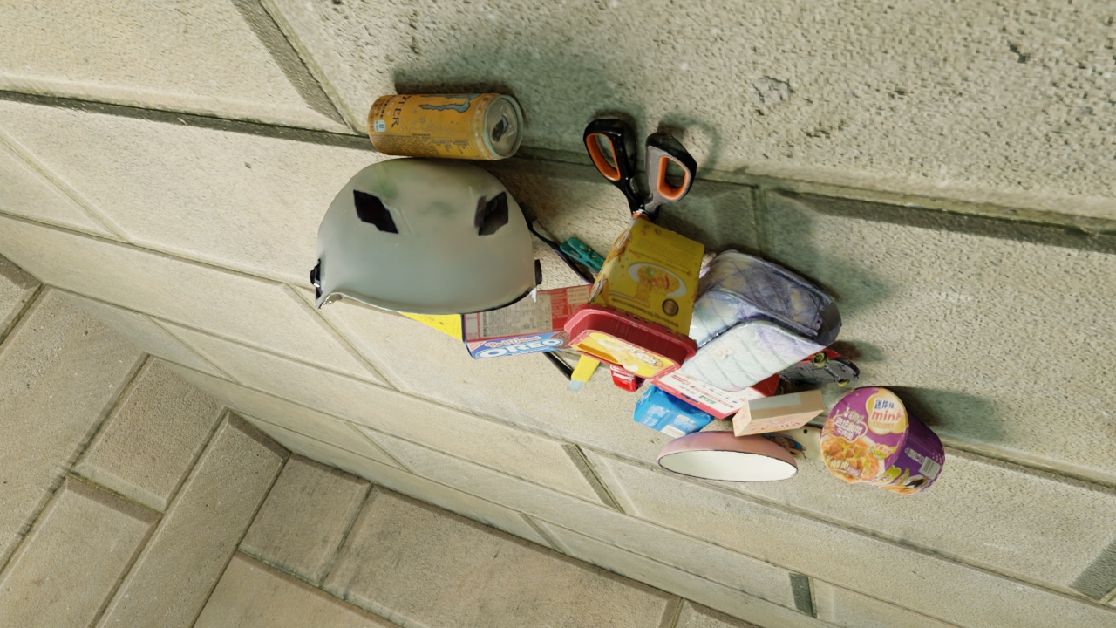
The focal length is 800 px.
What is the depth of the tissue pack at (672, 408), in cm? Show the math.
Edge pixels: (638, 399), (700, 430)
True span ≈ 9.7 cm
Span in the image = √((700 - 638)² + (430 - 399)²) = 69 px
Depth = focal length · true span / span in the image = 800 · 9.7 / 69 = 112.5 cm
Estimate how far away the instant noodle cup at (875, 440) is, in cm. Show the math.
Edge pixels: (820, 445), (943, 445)
True span ≈ 14.0 cm
Span in the image = 943 - 820 = 123 px
Depth = focal length · true span / span in the image = 800 · 14.0 / 123 = 91.1 cm
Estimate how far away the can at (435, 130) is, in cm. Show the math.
Edge pixels: (367, 126), (521, 126)
True span ≈ 14.2 cm
Span in the image = 521 - 367 = 154 px
Depth = focal length · true span / span in the image = 800 · 14.2 / 154 = 73.8 cm
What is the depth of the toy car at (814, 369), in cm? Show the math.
Edge pixels: (779, 373), (860, 371)
True span ≈ 8.9 cm
Span in the image = √((860 - 779)² + (373 - 371)²) = 81 px
Depth = focal length · true span / span in the image = 800 · 8.9 / 81 = 87.9 cm
